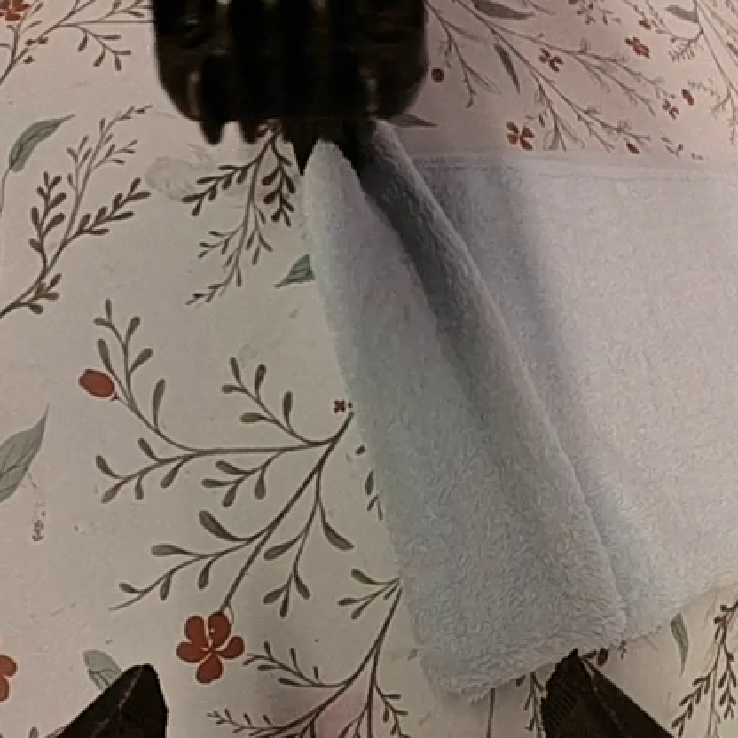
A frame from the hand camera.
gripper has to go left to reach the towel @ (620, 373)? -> no
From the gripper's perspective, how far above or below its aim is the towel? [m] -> 0.004 up
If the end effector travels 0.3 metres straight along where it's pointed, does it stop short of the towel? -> no
